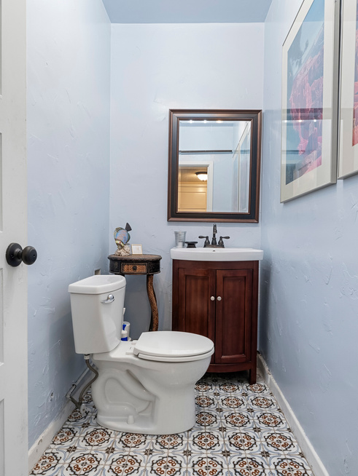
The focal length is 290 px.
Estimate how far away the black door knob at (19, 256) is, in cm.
85.1
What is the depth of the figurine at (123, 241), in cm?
198.8
